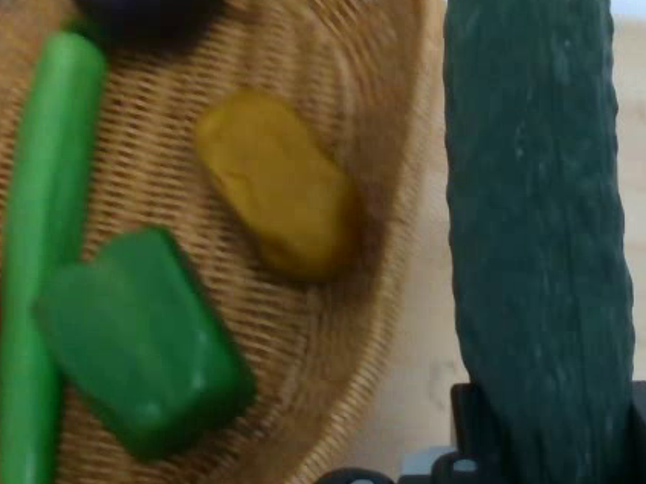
Q1. Compare the depth of the cucumber at [533, 242] and the green pepper at [147, 341]; which is closer to the camera?
A1. the cucumber

Q2. Straight-line distance, the yellow-brown potato at [284, 187] to the long green pod at [48, 242]?
A2. 0.114 m

Q3. Which has more distance from the camera: the long green pod at [48, 242] or the basket at [390, 271]?
A3. the long green pod

Q4. How wide do my fingers need to spread to hold the yellow-brown potato at [284, 187]?
A4. 0.045 m

